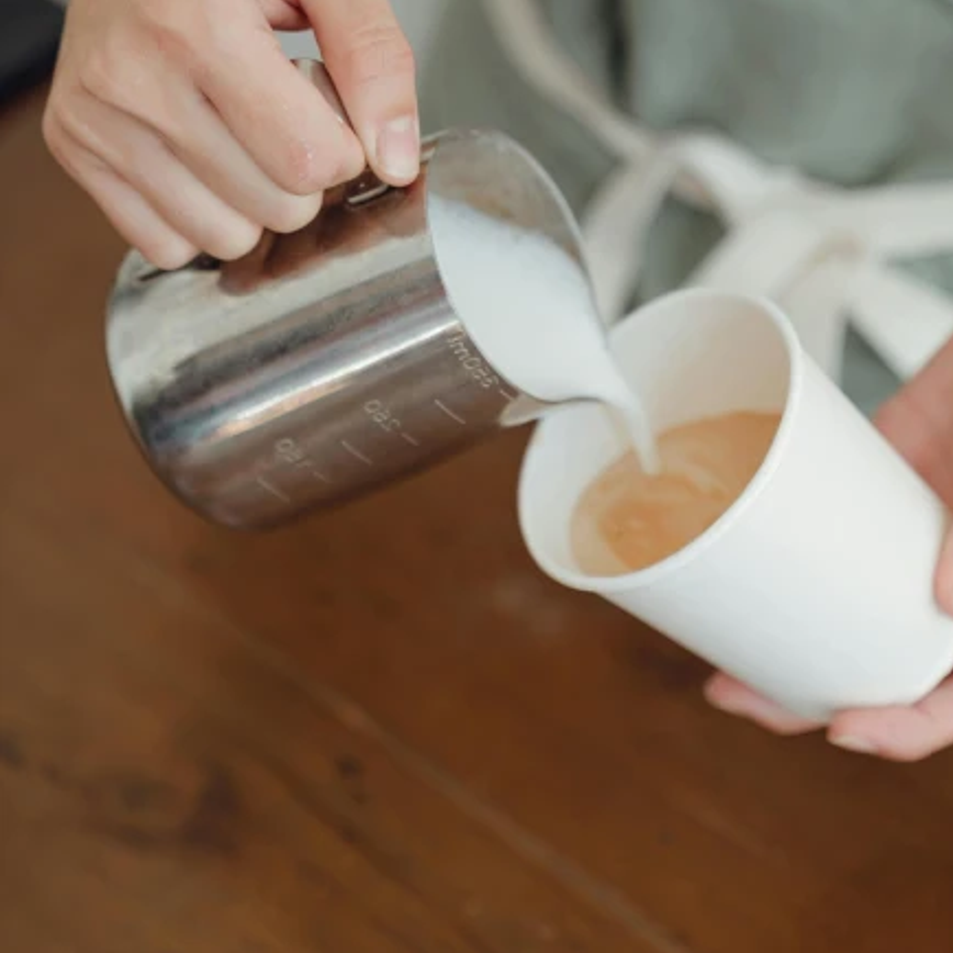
Estimate depth: the stainless steel milk pitcher near <323, 345>. (in millimeters) A rough figure will do. Don't use digits. four hundred forty-seven millimetres
Let me know the depth of the cup rim near <730, 512>. (in millimeters) A rough figure will do. Don't use digits. four hundred thirty millimetres
